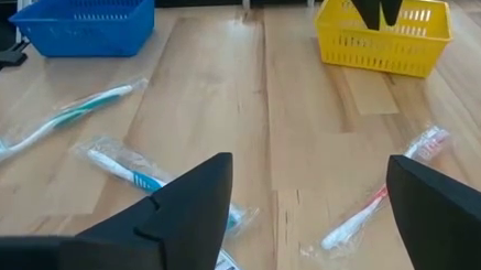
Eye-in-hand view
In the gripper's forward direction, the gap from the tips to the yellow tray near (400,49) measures 11.7 inches.
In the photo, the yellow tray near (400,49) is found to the right of the gripper.
